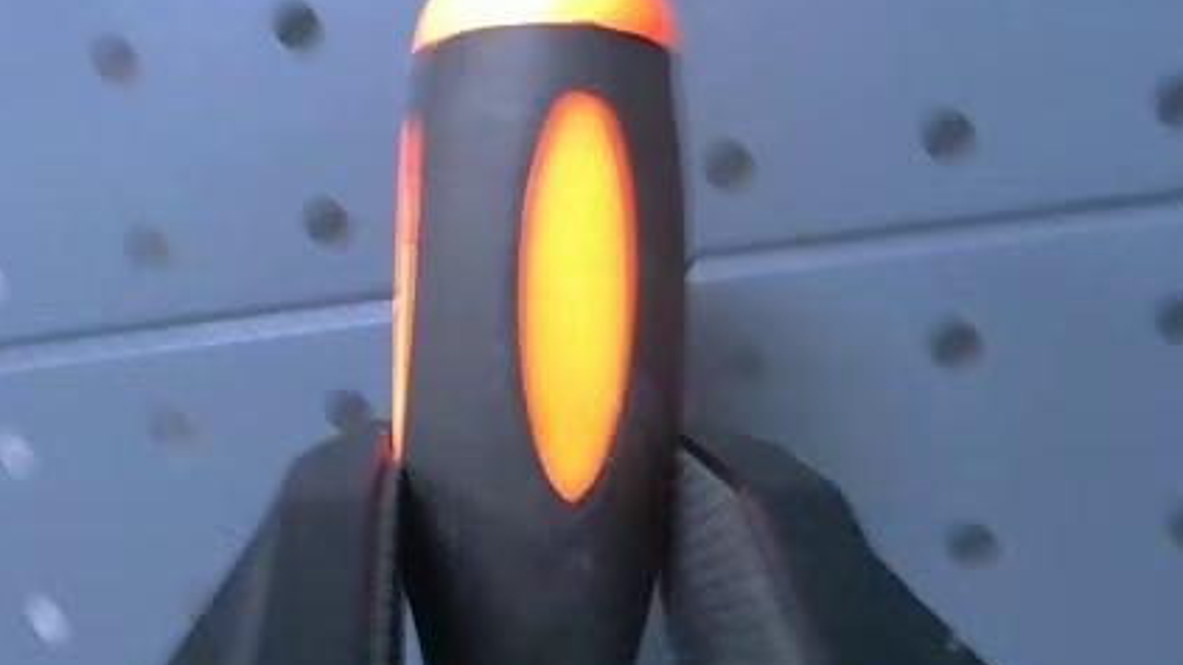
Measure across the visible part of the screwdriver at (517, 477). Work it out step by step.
Real size: about 2.2 cm
Opposite edges: (402, 477), (671, 477)
Apparent size = 671 - 402 = 269 px
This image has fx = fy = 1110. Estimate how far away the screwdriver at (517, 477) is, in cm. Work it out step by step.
Distance = focal length * real size / apparent size = 1110 * 2.2 / 269 = 9.1 cm
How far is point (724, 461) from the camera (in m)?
0.086
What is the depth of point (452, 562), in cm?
8.7
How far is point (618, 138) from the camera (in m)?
0.086
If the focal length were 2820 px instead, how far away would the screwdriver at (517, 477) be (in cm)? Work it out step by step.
Distance = focal length * real size / apparent size = 2820 * 2.2 / 269 = 23.1 cm
